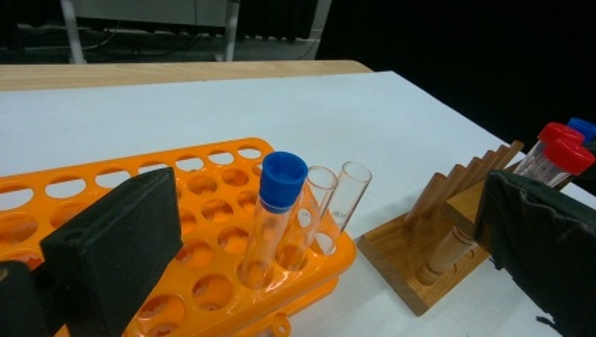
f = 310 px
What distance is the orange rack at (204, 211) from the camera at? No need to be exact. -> about 179 millimeters
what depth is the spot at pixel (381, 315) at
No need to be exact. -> about 207 millimeters
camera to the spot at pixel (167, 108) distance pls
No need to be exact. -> about 325 millimeters
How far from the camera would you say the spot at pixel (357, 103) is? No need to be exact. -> about 461 millimeters
